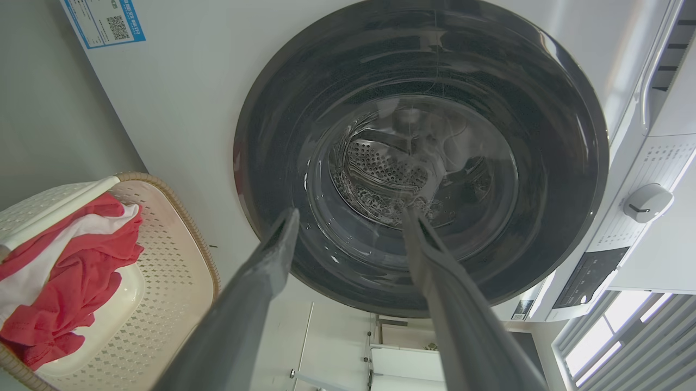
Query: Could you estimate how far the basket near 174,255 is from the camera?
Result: It's roughly 17.5 in from the lens.
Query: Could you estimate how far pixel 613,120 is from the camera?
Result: It's roughly 10.9 in from the lens.
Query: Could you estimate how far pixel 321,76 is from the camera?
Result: It's roughly 11.8 in from the lens.
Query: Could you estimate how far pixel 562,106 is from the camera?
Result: It's roughly 10.2 in from the lens.
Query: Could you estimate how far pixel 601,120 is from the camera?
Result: It's roughly 9.9 in from the lens.
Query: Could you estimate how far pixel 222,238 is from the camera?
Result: It's roughly 20.4 in from the lens.
